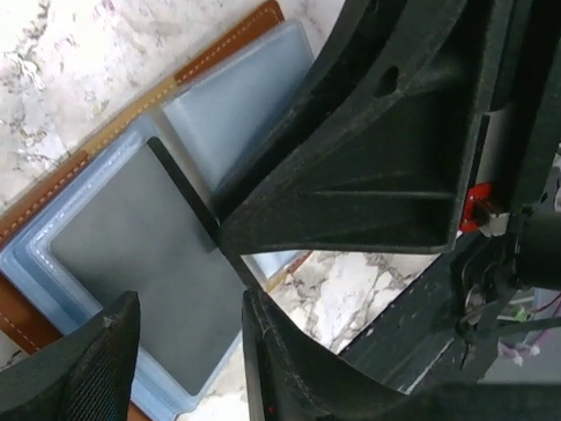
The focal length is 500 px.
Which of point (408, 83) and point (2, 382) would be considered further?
point (408, 83)

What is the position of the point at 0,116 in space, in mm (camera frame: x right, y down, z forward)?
(-84, -29, 142)

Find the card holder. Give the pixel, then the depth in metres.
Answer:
[234,100], 0.192 metres

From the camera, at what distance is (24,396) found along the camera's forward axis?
66 mm

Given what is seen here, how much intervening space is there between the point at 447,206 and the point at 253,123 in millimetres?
77

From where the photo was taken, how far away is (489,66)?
14.5 centimetres

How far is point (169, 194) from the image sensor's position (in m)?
0.174

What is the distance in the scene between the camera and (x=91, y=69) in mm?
163

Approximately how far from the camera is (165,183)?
17.3cm

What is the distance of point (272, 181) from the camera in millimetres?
171

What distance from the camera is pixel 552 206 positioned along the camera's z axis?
479 millimetres

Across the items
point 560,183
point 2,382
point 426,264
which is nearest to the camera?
point 2,382

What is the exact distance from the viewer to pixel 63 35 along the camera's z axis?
155 millimetres

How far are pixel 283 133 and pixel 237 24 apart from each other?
0.180 ft

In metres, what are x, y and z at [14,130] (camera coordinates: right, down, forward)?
(-0.081, -0.025, 0.146)

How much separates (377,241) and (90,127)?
10.7cm

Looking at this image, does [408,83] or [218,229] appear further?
[218,229]

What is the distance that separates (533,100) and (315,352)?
0.103 metres
